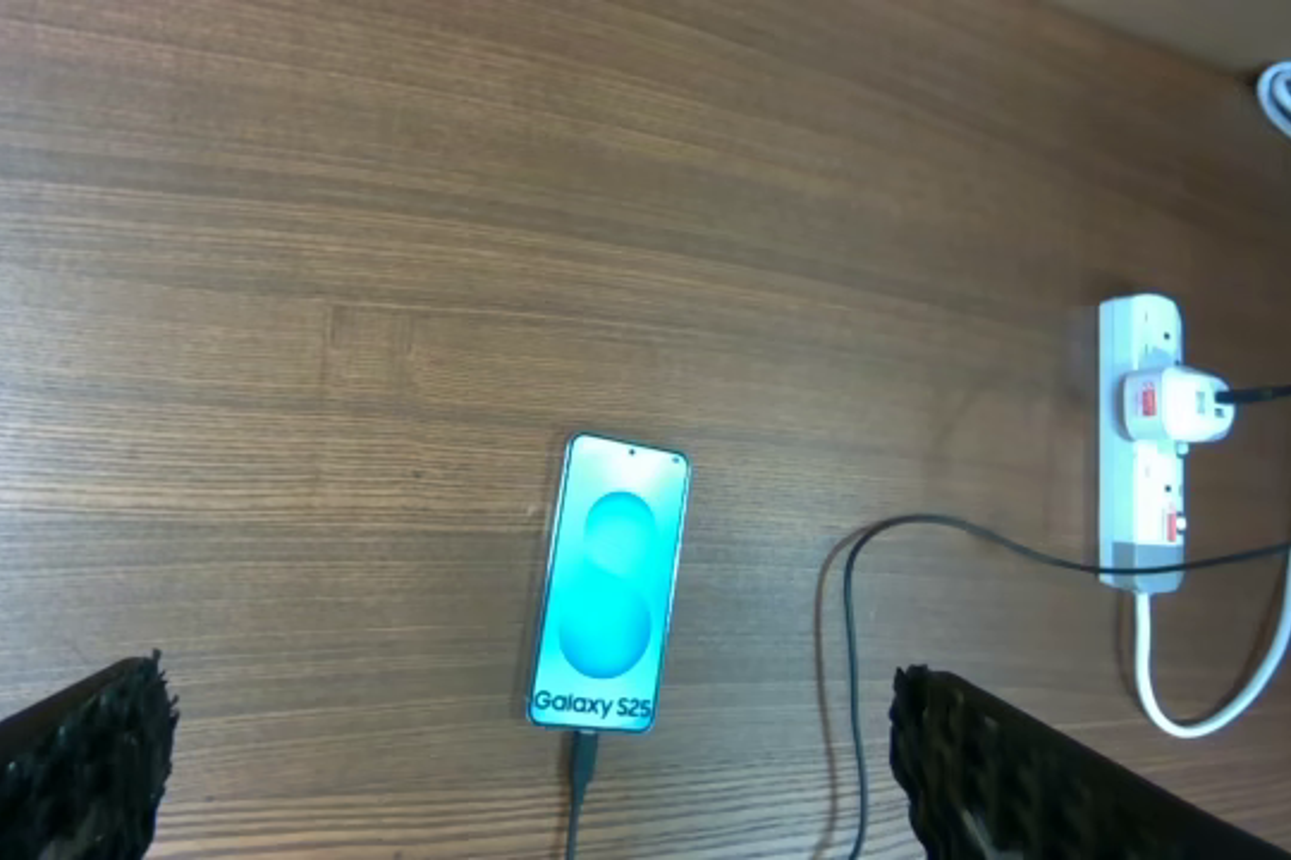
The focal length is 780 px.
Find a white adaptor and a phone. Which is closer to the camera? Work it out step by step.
White adaptor: at (1158, 409), depth ≈ 49.9 cm
Phone: at (606, 607), depth ≈ 39.3 cm
Compare the depths: 39.3 < 49.9
Closer to the camera: phone
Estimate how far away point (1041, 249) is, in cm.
53.9
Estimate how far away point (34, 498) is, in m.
0.314
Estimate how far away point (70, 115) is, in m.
0.328
